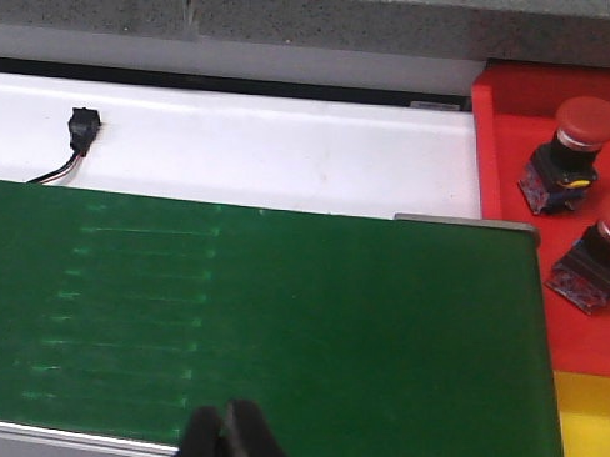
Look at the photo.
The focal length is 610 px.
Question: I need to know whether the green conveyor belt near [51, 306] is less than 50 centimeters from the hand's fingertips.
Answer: yes

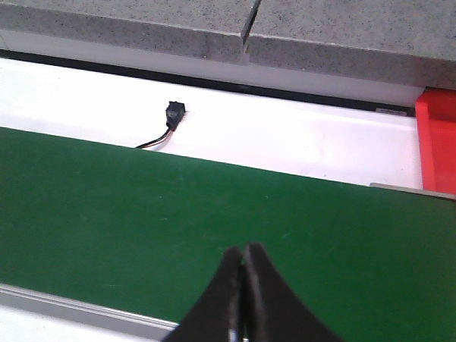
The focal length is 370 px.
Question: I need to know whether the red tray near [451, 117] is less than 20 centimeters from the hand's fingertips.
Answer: no

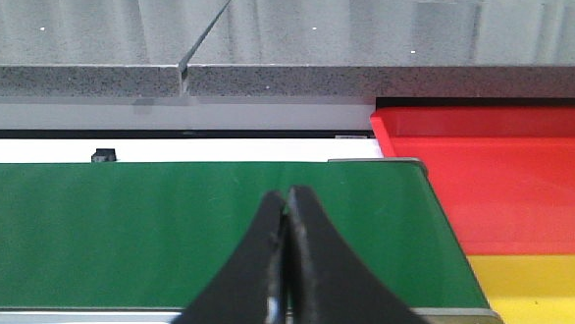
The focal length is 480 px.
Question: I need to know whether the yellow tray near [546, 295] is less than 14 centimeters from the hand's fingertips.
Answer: no

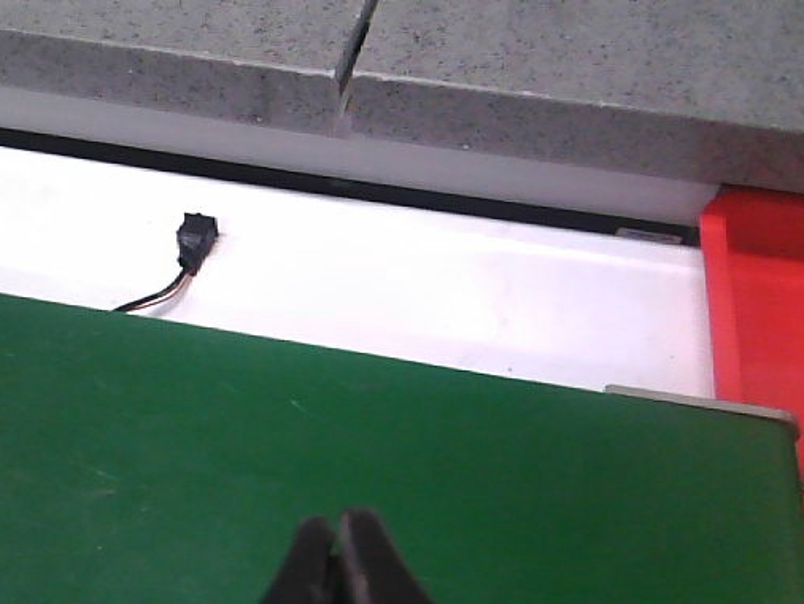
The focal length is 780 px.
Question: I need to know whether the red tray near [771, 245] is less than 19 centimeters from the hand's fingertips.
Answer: no

